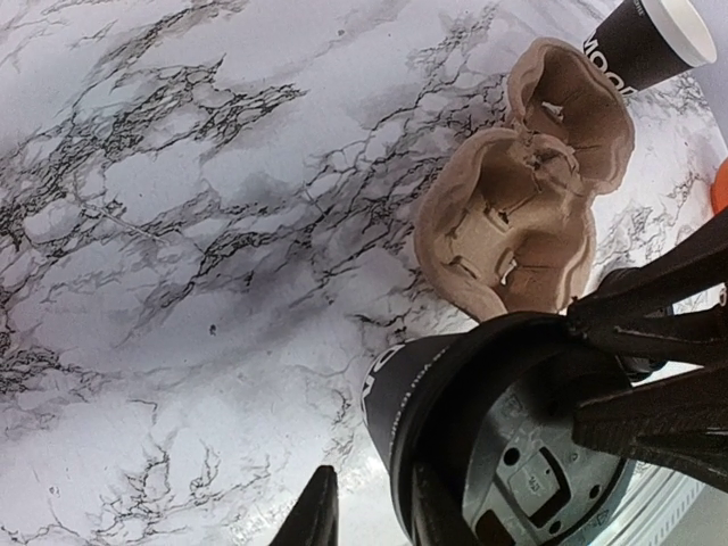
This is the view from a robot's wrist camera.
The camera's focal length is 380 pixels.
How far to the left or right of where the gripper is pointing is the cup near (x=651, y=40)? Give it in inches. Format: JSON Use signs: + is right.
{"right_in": 8}
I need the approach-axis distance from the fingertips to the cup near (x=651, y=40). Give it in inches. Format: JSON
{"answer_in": 8}
